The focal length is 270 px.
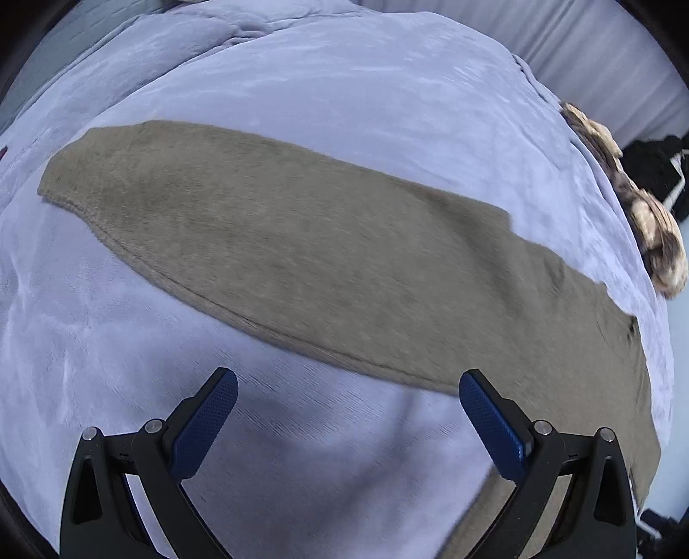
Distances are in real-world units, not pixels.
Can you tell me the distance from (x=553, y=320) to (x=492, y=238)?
0.348 ft

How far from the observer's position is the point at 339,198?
17.7 centimetres

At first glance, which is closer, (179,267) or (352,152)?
(179,267)

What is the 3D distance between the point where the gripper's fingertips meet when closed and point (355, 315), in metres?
0.033

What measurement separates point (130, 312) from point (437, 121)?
1.090 ft

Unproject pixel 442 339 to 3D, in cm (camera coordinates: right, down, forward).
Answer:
(6.3, 3.2, 16.5)

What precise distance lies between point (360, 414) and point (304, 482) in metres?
0.053

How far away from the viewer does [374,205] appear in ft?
0.600

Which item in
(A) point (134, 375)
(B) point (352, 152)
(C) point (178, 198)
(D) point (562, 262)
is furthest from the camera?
(D) point (562, 262)

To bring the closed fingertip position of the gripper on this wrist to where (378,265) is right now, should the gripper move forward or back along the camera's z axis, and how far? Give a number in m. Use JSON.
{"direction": "forward", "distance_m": 0.039}

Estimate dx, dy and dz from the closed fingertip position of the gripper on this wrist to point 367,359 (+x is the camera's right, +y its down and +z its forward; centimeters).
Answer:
(1.3, 0.5, 2.0)

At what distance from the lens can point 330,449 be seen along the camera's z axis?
130 mm

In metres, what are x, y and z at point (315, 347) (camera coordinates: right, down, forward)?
(-0.017, 0.032, 0.144)

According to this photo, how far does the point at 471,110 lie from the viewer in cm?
28.0

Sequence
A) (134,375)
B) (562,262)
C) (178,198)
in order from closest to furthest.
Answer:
(134,375), (178,198), (562,262)

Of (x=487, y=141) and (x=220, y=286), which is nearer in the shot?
(x=220, y=286)

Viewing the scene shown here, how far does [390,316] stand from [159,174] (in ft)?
0.636

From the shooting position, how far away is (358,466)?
13.0 centimetres

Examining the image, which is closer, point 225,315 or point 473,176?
point 225,315

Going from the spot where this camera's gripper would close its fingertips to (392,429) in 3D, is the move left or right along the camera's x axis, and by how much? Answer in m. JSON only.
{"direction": "right", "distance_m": 0.028}

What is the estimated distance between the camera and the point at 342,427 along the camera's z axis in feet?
0.444

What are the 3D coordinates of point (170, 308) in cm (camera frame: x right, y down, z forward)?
(-10.3, 1.1, 13.1)

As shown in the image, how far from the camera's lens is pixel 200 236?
0.144 meters

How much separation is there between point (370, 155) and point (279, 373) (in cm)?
17.7

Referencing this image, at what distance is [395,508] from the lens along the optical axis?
12.4cm

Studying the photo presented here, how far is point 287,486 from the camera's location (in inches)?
4.61

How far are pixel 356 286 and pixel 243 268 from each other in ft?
0.225
